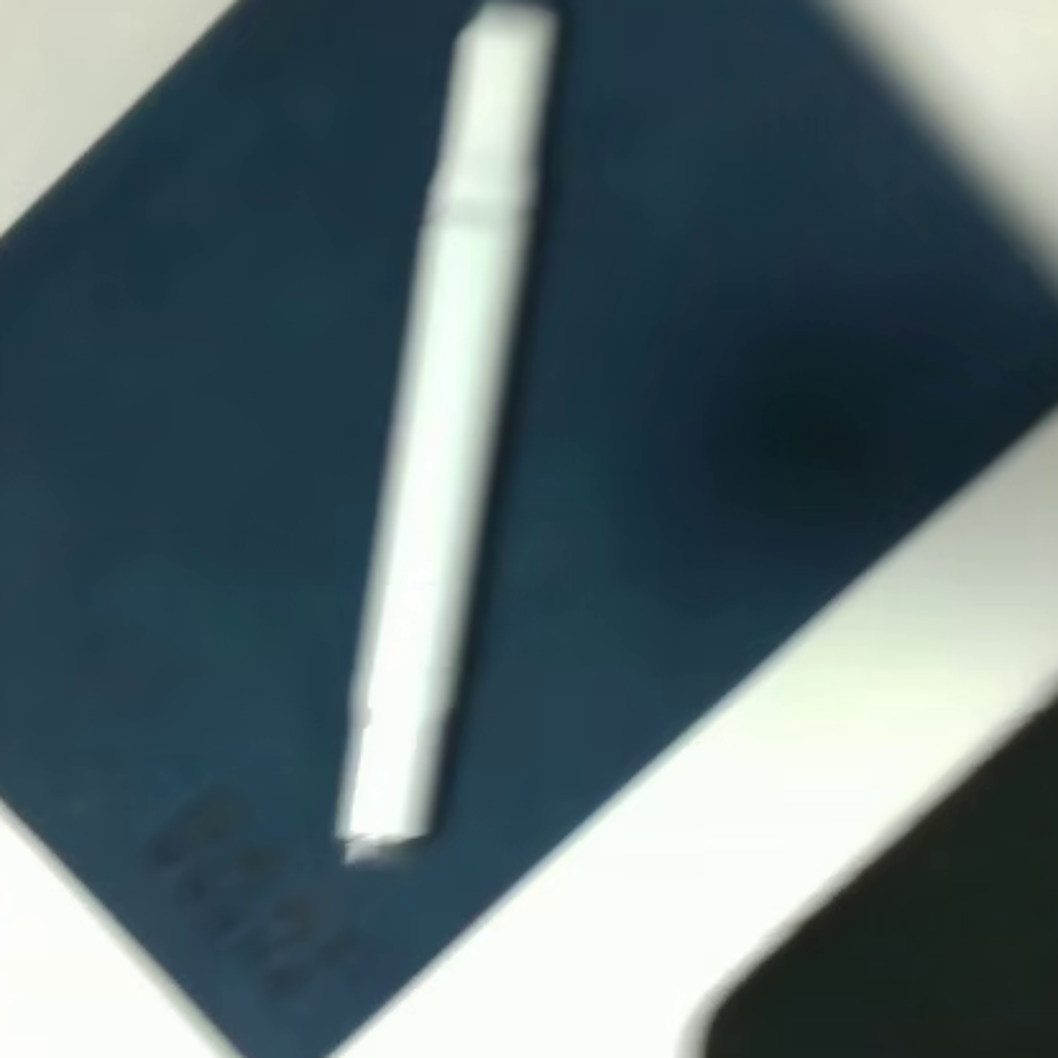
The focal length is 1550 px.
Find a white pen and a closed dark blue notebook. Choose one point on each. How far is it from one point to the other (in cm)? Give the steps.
White pen: at (451, 443), depth ≈ 29.6 cm
Closed dark blue notebook: at (108, 520), depth ≈ 30.8 cm
Offset in the image plane ≈ 7.0 cm
Depth offset = 30.8 - 29.6 = 1.2 cm
Straight-line distance = √(offset in the image plane² + depth offset²) = √(7.0² + 1.2²) = 7.1 cm
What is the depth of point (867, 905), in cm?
33.0
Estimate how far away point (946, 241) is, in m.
0.303
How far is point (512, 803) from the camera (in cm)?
31.7
